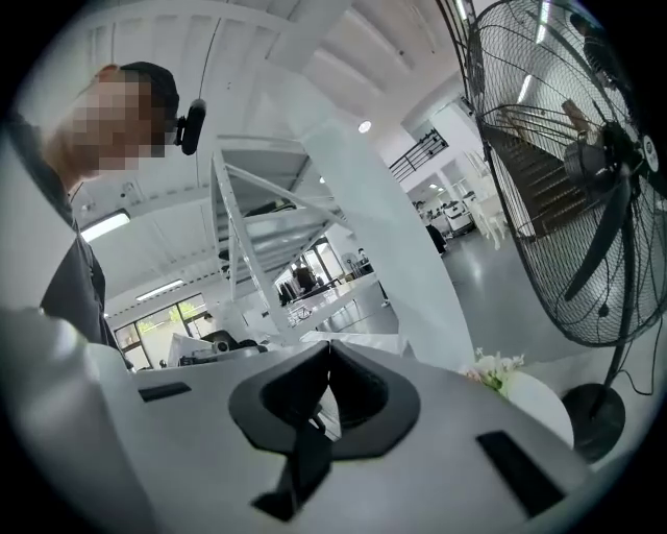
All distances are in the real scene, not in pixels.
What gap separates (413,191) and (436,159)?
134.7 centimetres

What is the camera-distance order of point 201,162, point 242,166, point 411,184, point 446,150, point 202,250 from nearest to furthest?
point 242,166, point 201,162, point 202,250, point 446,150, point 411,184

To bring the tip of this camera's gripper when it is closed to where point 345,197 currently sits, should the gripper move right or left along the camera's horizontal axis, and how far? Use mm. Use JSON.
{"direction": "right", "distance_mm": 56}

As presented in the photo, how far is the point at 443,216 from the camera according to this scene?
159.01 inches

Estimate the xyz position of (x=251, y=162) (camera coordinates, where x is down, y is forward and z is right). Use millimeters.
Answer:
(-562, 718, -455)

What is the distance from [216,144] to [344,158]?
0.563 m

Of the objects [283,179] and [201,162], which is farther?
[201,162]

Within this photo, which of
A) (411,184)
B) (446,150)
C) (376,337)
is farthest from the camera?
(411,184)

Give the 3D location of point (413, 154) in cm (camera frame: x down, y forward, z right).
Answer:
(-378.5, 446.2, 271.8)

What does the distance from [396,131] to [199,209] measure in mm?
6399

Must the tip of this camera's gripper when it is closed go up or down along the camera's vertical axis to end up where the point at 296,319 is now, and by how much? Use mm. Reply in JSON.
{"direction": "down", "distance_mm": 148}

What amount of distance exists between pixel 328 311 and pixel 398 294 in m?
0.305

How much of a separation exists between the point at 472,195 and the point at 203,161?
540.8 centimetres

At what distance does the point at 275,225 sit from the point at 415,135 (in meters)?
6.381

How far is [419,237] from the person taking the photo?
0.598 meters

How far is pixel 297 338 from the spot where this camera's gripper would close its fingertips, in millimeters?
391

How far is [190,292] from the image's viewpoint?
3481 mm

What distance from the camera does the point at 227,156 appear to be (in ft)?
1.962

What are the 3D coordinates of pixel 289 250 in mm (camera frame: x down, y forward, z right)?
(-107, 1216, -359)

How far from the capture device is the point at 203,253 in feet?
9.771

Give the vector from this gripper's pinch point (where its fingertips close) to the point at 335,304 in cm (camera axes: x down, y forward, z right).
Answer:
(10.2, 49.8, 0.9)

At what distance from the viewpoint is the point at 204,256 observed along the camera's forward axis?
298.9 centimetres

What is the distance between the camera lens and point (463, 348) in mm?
579

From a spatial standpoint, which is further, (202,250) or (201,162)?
(202,250)

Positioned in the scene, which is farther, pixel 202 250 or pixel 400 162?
pixel 400 162

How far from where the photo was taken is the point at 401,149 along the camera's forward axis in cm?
468.8

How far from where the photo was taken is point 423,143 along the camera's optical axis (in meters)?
4.135
